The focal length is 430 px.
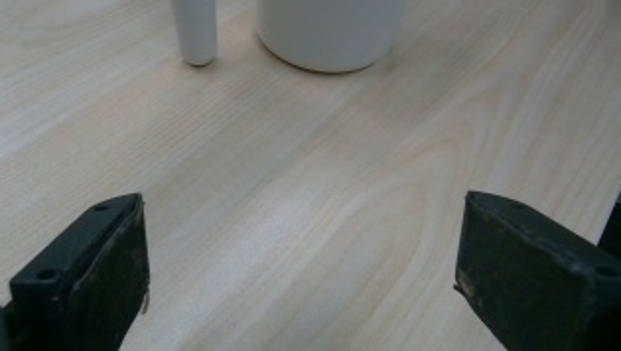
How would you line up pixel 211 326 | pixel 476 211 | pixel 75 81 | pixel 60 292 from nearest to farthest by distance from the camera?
pixel 60 292, pixel 476 211, pixel 211 326, pixel 75 81

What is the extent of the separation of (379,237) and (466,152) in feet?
0.203

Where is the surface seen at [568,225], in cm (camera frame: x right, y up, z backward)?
(9.8, -1.9, -17.3)

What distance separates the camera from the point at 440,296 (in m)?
0.146

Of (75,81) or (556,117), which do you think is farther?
(556,117)

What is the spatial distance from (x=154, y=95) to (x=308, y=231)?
0.094 meters

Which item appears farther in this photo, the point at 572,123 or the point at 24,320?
the point at 572,123

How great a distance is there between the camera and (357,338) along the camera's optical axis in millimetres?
133

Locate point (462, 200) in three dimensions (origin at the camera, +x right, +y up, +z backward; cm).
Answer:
(5.9, -1.0, -17.3)

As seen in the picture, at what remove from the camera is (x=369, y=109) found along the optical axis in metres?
0.198

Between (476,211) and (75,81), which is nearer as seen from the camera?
(476,211)

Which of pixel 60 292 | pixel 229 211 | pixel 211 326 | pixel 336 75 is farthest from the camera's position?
pixel 336 75

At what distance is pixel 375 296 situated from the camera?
0.143 metres

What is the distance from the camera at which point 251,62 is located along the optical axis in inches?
8.18

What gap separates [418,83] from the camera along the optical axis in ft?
0.706

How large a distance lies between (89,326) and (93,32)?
18.3cm

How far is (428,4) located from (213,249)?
0.203 m

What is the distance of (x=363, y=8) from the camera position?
0.184 metres

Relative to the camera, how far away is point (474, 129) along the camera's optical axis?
0.199 meters

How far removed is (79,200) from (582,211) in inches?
7.60

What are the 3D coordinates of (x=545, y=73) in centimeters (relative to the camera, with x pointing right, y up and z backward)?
(12.1, 5.3, -23.4)

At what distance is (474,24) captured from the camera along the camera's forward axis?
0.256 m

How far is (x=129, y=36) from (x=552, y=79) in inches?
8.55
